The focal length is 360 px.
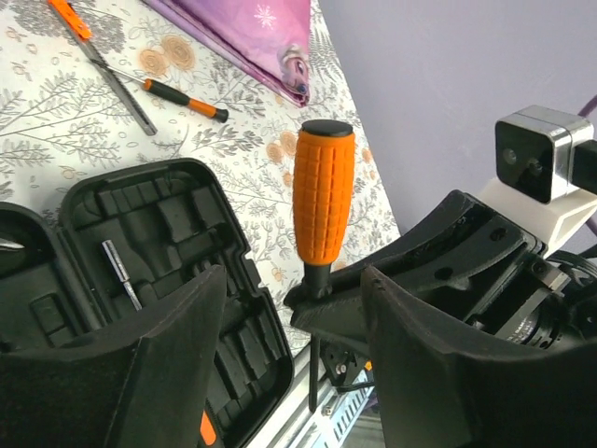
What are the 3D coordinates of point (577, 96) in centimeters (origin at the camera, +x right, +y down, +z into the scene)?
(42.8, -20.4, 55.4)

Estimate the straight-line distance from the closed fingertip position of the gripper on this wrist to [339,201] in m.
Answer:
0.04

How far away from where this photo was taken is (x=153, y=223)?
0.31 meters

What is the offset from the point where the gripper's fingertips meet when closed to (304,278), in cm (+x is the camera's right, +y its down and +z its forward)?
(0.6, 0.7, 3.6)

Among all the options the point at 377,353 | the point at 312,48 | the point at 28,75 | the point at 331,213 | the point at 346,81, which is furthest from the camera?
the point at 346,81

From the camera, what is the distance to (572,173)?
0.18 m

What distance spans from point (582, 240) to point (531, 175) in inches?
21.35

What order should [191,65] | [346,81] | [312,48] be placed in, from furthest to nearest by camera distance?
[346,81], [312,48], [191,65]

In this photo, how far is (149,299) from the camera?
0.28m

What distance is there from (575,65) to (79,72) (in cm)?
65.9

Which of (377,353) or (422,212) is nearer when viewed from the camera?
(377,353)

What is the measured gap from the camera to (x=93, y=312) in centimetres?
24.6

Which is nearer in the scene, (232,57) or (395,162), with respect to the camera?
(232,57)

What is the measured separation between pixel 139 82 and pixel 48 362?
14.19 inches

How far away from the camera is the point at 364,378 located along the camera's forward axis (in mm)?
521

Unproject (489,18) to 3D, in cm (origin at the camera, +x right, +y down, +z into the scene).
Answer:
(30.3, -33.9, 57.7)

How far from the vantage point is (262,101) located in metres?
0.48

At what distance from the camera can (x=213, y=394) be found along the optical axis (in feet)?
1.02

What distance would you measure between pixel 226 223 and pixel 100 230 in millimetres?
116

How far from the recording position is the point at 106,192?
0.955 ft

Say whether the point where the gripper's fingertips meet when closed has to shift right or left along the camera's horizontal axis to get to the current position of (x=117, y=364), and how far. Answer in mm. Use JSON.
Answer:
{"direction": "left", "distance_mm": 28}

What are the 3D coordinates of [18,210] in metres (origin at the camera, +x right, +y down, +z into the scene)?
(-0.176, -0.011, 0.223)

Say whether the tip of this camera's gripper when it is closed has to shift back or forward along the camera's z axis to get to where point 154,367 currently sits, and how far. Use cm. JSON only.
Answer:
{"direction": "back", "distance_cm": 7.0}

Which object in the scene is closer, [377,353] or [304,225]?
[377,353]

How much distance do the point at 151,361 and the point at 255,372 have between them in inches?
11.38

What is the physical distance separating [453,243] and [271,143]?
12.93 inches

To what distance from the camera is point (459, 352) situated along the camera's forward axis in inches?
2.56
